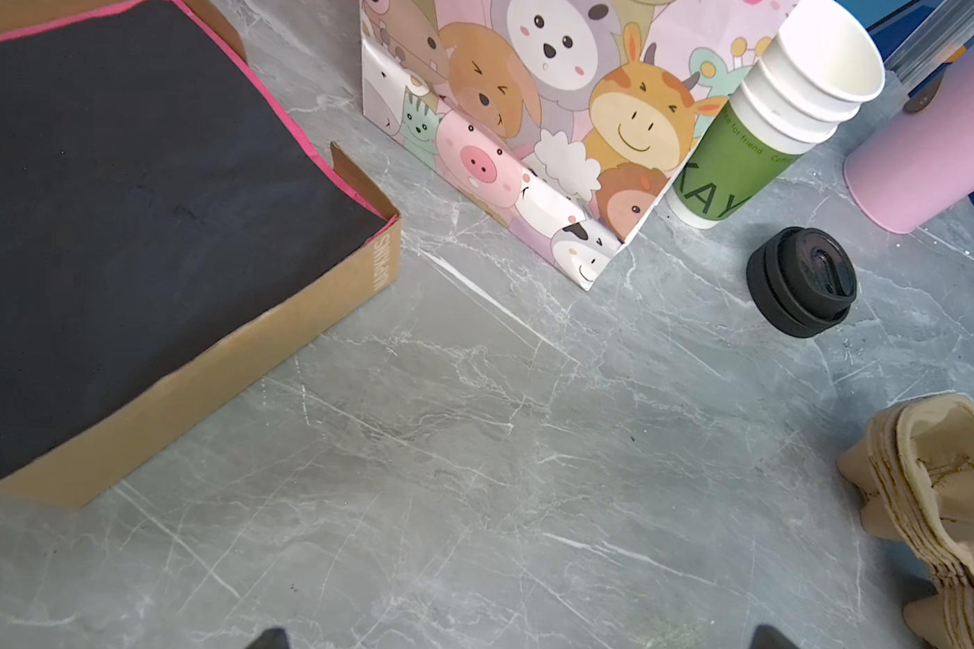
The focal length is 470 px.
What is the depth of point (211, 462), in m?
0.246
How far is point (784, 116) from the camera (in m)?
0.310
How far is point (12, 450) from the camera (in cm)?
18.3
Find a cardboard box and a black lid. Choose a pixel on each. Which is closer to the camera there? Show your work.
Cardboard box: at (97, 458), depth: about 20.4 cm
Black lid: at (799, 270), depth: about 37.8 cm
Depths: 20.4 < 37.8
Closer to the camera: cardboard box
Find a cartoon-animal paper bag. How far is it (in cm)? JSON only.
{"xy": [554, 91], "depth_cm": 24.7}
